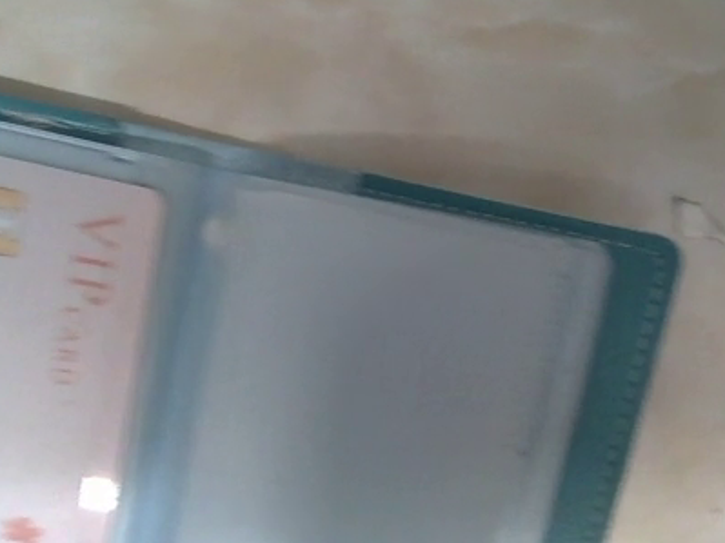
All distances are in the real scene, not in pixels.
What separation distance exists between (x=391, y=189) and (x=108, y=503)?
7.8 cm

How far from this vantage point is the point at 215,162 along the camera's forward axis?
0.130 meters

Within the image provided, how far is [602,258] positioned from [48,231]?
0.100 meters

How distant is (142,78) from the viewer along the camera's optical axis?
0.129 m

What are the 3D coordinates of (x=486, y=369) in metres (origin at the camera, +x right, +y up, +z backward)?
(0.024, -0.019, -0.137)

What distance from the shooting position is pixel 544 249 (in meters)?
0.136

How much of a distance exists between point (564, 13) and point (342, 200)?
0.172 feet

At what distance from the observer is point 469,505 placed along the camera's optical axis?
139 mm

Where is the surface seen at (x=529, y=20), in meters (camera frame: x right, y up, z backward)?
(0.030, 0.045, -0.132)

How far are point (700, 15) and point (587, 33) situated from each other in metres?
0.022

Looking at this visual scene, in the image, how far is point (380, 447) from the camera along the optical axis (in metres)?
0.135

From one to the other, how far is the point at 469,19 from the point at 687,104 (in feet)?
0.145

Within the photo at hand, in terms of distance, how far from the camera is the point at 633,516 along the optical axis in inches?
5.61

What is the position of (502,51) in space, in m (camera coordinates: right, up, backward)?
(0.025, 0.039, -0.132)

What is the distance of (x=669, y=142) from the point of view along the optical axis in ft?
0.446

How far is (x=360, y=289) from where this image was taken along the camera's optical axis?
132mm

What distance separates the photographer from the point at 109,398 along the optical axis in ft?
0.415

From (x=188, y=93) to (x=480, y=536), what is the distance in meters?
0.101
